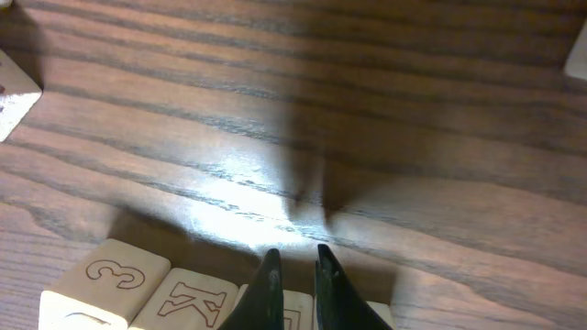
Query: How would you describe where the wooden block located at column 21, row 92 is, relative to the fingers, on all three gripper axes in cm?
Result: left by 8.9 cm, up by 5.2 cm and forward by 2.6 cm
